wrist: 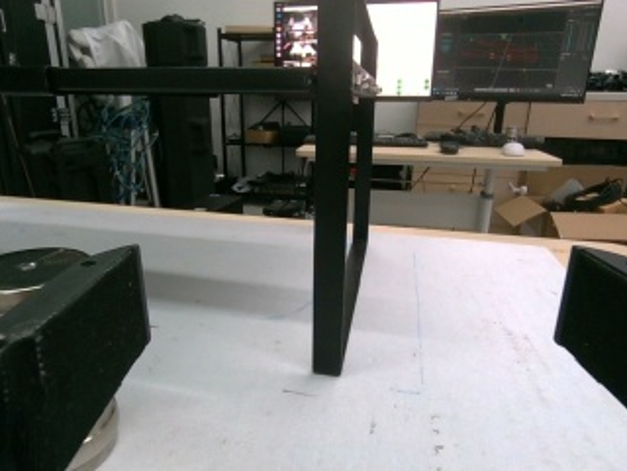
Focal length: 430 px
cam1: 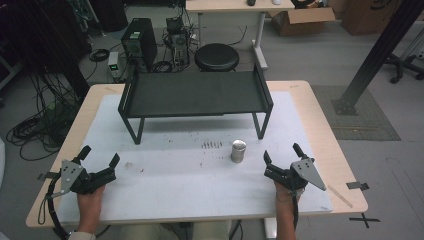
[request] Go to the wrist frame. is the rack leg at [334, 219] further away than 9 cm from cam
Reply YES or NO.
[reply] YES
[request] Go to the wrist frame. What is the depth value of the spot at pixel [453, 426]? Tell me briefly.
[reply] The range from the camera to the spot at pixel [453, 426] is 18.7 cm.
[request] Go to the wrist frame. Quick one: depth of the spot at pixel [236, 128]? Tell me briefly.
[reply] The camera is separated from the spot at pixel [236, 128] by 341.4 cm.
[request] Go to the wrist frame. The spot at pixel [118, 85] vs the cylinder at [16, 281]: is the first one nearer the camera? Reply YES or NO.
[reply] NO
